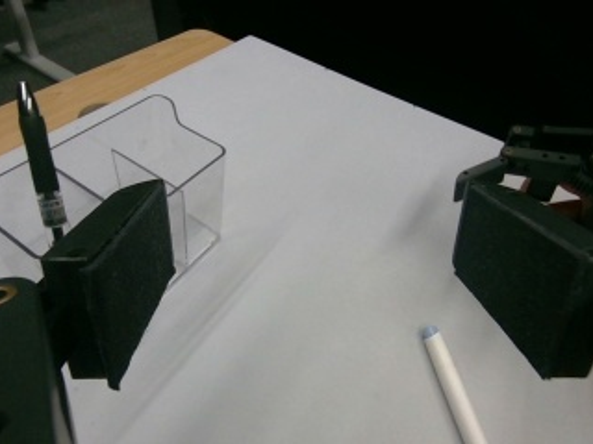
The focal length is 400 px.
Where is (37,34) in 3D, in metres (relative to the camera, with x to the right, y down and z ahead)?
(-1.181, -0.860, 1.791)

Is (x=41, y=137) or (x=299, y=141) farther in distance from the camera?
(x=299, y=141)

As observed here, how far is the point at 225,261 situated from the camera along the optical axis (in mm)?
308

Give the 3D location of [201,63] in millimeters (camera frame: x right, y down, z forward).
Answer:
(-119, -197, 496)

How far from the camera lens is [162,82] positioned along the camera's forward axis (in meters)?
0.457

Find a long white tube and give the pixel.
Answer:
(453, 380)

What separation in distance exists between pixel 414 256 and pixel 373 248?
0.034 m

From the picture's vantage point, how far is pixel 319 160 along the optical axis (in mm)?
405

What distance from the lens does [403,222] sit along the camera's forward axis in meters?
0.362

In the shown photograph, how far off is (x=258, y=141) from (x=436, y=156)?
19.0 centimetres

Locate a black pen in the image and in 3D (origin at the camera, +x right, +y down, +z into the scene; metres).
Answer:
(37,158), at (-0.130, -0.032, 0.197)

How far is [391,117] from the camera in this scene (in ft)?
1.547

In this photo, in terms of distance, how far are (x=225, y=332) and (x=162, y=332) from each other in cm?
4.1

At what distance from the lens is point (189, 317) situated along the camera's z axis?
0.893 ft

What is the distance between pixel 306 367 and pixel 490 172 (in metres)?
0.187

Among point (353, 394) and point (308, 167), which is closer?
point (353, 394)

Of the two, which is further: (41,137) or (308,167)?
(308,167)

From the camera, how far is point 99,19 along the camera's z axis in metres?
1.975

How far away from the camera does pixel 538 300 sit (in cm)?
8.2

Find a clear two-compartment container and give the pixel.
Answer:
(171, 154)
